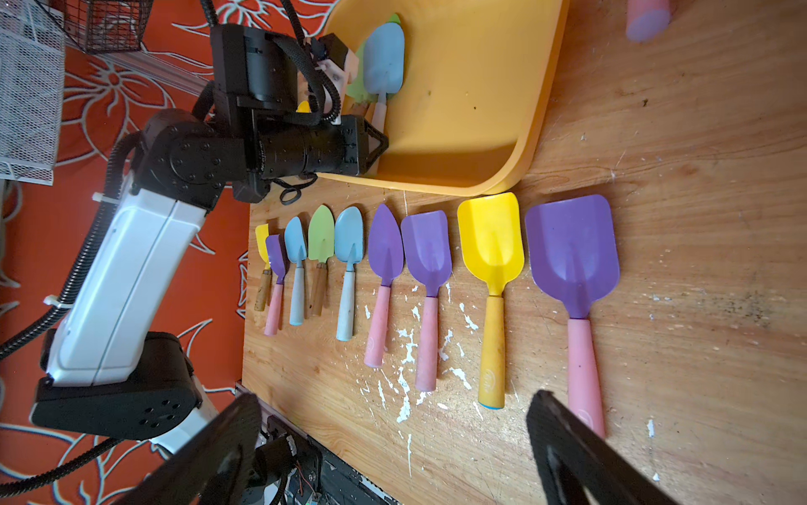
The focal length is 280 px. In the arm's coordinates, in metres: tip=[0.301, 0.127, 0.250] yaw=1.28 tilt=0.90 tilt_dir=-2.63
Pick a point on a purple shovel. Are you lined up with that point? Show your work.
Purple shovel: at (424, 228)
Going straight down, the gripper lands at: (564, 327)
Gap right in the picture ≈ -0.150 m
Gap up in the picture ≈ 0.102 m
Picture right, in the arm's axes = (cos(yaw), sin(yaw)) = (cos(1.28), sin(1.28)) = (0.287, 0.958)
Picture up, in the arm's axes = (-sin(yaw), cos(yaw)) = (-0.958, 0.287)
Move = gap right · picture right + gap up · picture up = -0.150 · (0.287, 0.958) + 0.102 · (-0.958, 0.287) = (-0.141, -0.114) m
Target = tip + move = (0.301, 0.127) + (-0.141, -0.114) = (0.160, 0.013) m
Distance to move = √((-0.141)² + (-0.114)²) = 0.181 m
Lined up (within 0.02 m)? 0.181 ≥ 0.02, so no
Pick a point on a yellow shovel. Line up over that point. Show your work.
Yellow shovel: at (489, 218)
Going straight down, the gripper lands at: (564, 327)
Gap right in the picture ≈ -0.064 m
Gap up in the picture ≈ 0.104 m
Picture right, in the arm's axes = (cos(yaw), sin(yaw)) = (cos(1.28), sin(1.28)) = (0.287, 0.958)
Picture up, in the arm's axes = (-sin(yaw), cos(yaw)) = (-0.958, 0.287)
Move = gap right · picture right + gap up · picture up = -0.064 · (0.287, 0.958) + 0.104 · (-0.958, 0.287) = (-0.118, -0.031) m
Target = tip + move = (0.301, 0.127) + (-0.118, -0.031) = (0.183, 0.096) m
Distance to move = √((-0.118)² + (-0.031)²) = 0.122 m
Lined up to begin with (within 0.02 m)? 0.122 ≥ 0.02, so no
